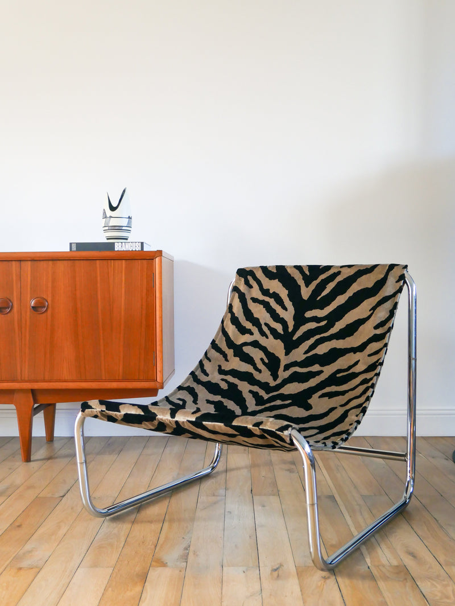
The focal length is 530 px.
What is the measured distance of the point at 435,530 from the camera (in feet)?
4.77

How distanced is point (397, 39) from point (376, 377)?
165 centimetres

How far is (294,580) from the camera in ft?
3.97

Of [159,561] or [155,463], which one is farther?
[155,463]

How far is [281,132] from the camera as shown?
2367 mm

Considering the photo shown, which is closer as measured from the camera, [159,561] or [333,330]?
[159,561]

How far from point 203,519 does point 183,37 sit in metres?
1.97

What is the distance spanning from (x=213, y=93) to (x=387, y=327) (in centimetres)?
139

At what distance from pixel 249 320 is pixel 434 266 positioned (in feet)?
3.50

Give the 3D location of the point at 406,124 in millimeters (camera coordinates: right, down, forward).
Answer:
(797, -791, 2357)

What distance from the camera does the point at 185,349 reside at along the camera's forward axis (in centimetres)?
243

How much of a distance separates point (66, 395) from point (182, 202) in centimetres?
98

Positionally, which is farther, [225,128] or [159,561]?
[225,128]

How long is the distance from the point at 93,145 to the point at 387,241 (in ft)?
4.56

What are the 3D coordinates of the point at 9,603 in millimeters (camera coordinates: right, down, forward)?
(-461, 635, 1123)

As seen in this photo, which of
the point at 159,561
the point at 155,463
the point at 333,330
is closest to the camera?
the point at 159,561

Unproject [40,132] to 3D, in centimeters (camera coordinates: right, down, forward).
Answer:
(-84, -77, 239)

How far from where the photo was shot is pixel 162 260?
2.02m

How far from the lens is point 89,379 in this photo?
6.55 feet

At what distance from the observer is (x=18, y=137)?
2391mm

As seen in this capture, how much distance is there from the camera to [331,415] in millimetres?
1419

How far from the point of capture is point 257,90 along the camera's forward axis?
2.36m

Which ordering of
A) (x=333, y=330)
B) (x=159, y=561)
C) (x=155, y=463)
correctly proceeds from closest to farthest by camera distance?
(x=159, y=561)
(x=333, y=330)
(x=155, y=463)
